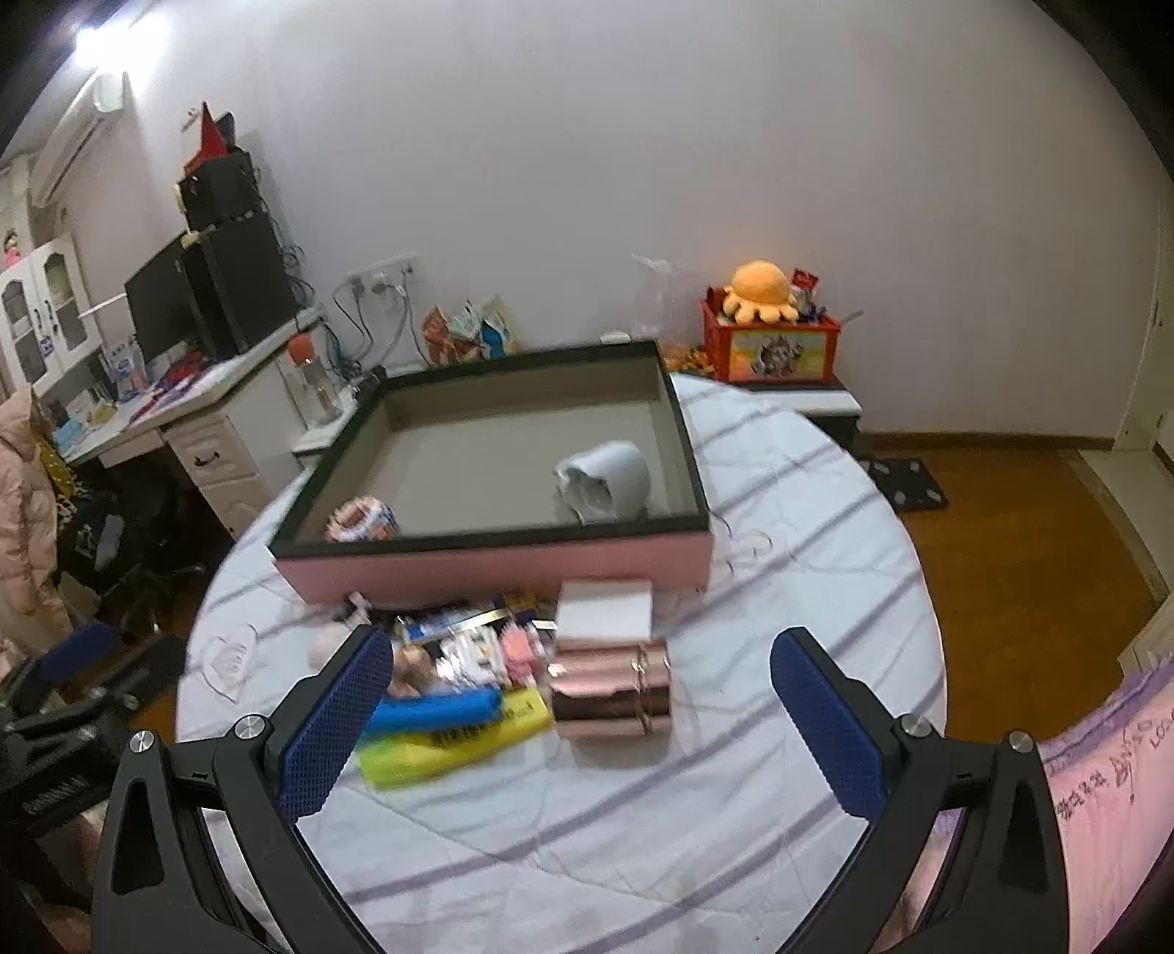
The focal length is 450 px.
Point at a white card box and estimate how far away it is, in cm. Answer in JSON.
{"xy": [606, 610], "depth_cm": 23.3}
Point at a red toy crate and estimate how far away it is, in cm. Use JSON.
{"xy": [771, 351], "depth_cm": 97.9}
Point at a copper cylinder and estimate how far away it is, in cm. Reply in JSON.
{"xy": [613, 690], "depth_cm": 17.7}
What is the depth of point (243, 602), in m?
0.288
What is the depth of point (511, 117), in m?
0.820
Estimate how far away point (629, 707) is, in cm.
17.6
